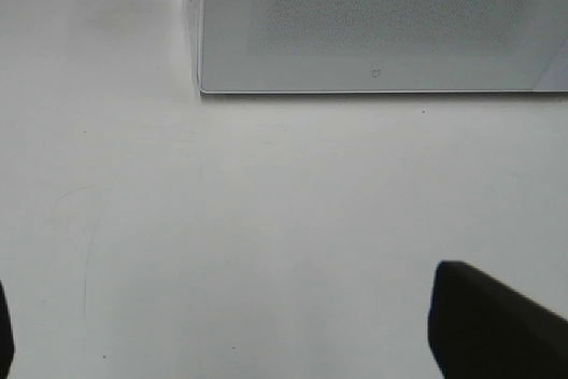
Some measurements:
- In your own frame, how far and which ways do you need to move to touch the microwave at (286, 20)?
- 6.6 cm right, then 4.0 cm up, then 41.4 cm forward
